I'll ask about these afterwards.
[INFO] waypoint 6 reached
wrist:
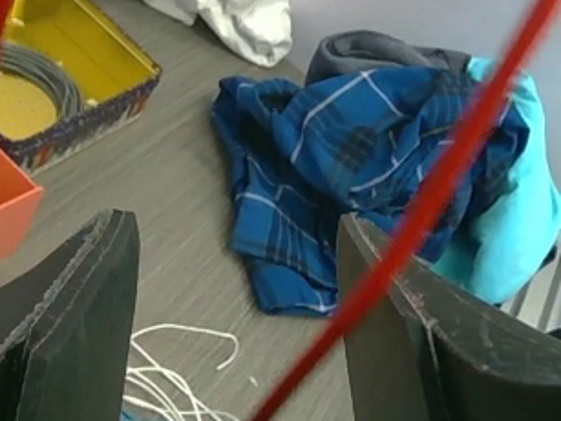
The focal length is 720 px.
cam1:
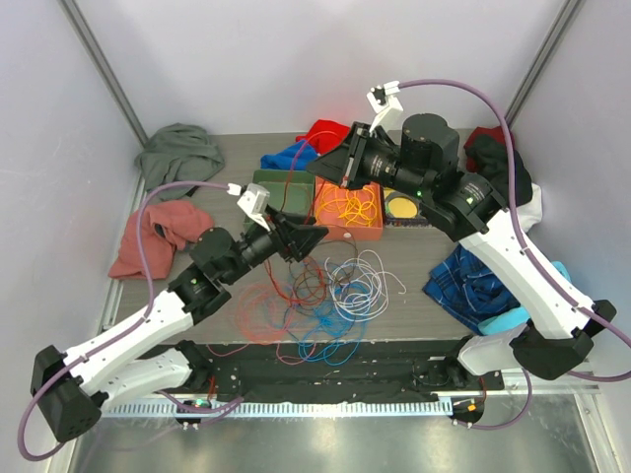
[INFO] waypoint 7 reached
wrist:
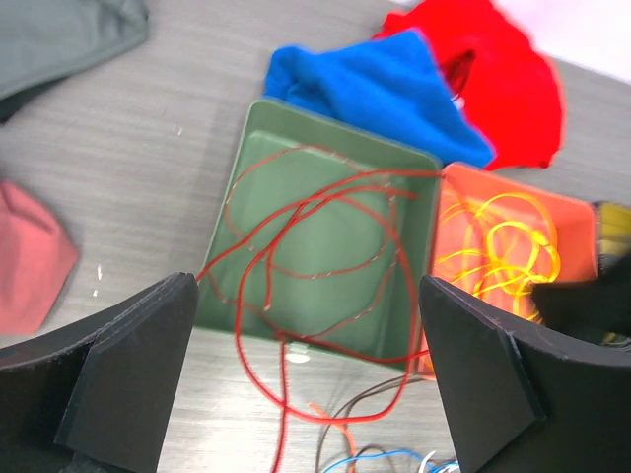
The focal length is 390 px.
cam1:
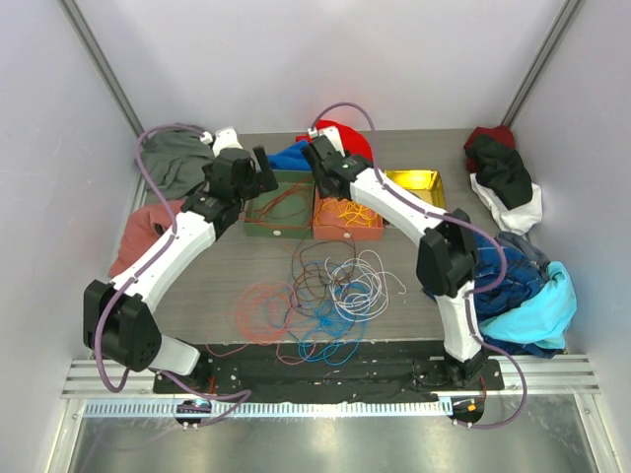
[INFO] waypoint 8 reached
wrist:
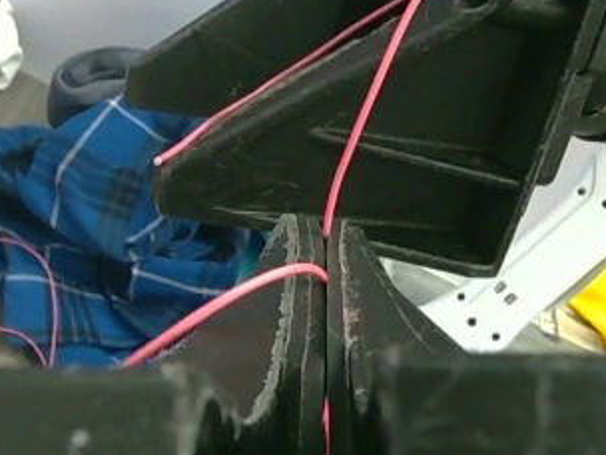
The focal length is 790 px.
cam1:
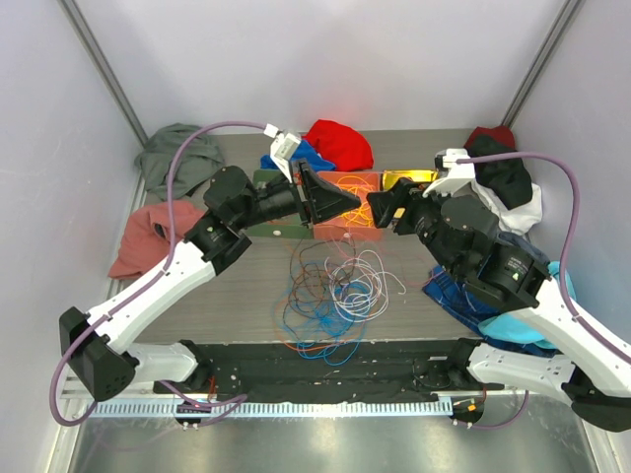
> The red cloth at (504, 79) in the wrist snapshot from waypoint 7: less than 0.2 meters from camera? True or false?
False
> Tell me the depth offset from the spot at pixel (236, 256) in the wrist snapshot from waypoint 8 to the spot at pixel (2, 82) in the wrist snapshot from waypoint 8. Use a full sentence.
Depth-wise, the spot at pixel (2, 82) in the wrist snapshot from waypoint 8 exceeds the spot at pixel (236, 256) in the wrist snapshot from waypoint 8 by 0.103 meters.
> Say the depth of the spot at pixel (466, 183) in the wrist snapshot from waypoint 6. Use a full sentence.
The depth of the spot at pixel (466, 183) in the wrist snapshot from waypoint 6 is 0.592 meters.
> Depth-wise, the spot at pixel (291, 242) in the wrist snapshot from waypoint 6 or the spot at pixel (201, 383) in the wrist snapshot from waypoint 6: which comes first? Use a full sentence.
Between the spot at pixel (201, 383) in the wrist snapshot from waypoint 6 and the spot at pixel (291, 242) in the wrist snapshot from waypoint 6, the nearer to the camera turns out to be the spot at pixel (201, 383) in the wrist snapshot from waypoint 6.
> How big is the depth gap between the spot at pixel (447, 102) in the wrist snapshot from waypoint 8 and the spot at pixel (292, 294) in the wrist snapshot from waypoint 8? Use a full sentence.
The spot at pixel (447, 102) in the wrist snapshot from waypoint 8 is farther from the camera than the spot at pixel (292, 294) in the wrist snapshot from waypoint 8 by 0.073 meters.
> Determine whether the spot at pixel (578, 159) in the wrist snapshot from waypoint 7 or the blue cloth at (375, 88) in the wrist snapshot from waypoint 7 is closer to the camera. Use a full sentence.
In the depth comparison of the spot at pixel (578, 159) in the wrist snapshot from waypoint 7 and the blue cloth at (375, 88) in the wrist snapshot from waypoint 7, the closer one is the blue cloth at (375, 88) in the wrist snapshot from waypoint 7.
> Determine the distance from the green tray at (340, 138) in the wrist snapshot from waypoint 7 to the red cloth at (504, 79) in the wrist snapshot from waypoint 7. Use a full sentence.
The Euclidean distance from the green tray at (340, 138) in the wrist snapshot from waypoint 7 to the red cloth at (504, 79) in the wrist snapshot from waypoint 7 measures 0.191 meters.
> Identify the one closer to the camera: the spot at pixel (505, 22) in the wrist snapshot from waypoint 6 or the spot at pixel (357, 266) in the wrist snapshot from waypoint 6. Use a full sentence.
Looking at the spot at pixel (505, 22) in the wrist snapshot from waypoint 6 and the spot at pixel (357, 266) in the wrist snapshot from waypoint 6, the camera sits closer to the spot at pixel (357, 266) in the wrist snapshot from waypoint 6.
